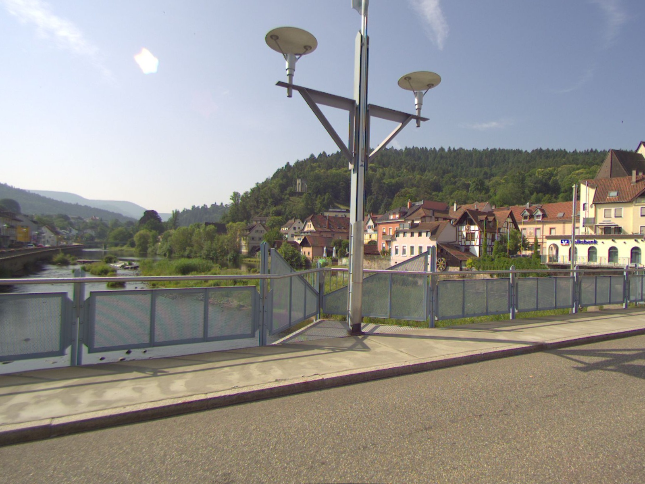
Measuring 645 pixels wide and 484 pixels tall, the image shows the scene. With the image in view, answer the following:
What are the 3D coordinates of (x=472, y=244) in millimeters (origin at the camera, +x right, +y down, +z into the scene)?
(28822, 454, 74201)

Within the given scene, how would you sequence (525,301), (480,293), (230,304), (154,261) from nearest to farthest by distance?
1. (230,304)
2. (480,293)
3. (525,301)
4. (154,261)

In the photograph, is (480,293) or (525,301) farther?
(525,301)

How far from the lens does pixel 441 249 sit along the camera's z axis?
73.1 meters

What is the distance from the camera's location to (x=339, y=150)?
6605 millimetres

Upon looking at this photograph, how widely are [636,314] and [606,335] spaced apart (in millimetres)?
2553

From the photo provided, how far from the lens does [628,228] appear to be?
57.9m

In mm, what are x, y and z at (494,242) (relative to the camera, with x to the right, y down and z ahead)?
(28737, 47, 64206)

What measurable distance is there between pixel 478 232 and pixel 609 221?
20.9 metres

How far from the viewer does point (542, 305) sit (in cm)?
876

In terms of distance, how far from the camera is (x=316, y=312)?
7849 millimetres

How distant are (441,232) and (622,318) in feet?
229

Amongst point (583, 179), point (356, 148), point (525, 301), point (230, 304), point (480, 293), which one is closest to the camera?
point (230, 304)

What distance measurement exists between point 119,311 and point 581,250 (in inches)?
2387

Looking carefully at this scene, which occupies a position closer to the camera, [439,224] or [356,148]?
[356,148]

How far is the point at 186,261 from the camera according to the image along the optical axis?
67612 millimetres

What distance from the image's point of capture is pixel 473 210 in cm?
7673

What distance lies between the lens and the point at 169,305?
5380mm

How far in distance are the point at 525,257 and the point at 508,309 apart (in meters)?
57.5

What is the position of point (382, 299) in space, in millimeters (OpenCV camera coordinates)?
(1157, 1046, 7503)

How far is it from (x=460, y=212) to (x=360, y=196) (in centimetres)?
7509

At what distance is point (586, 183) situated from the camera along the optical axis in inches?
2585

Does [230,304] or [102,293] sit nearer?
[102,293]
